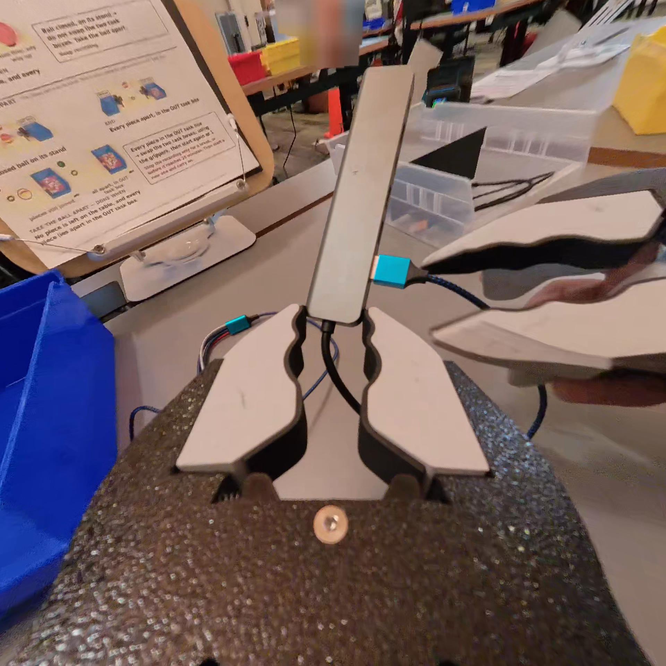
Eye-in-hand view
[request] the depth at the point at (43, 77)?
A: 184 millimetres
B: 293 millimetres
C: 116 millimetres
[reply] B: 293 millimetres
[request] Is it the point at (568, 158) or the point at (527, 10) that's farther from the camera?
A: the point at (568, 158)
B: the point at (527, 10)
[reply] B: the point at (527, 10)
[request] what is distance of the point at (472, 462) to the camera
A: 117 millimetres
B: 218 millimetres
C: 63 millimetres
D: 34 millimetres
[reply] C: 63 millimetres
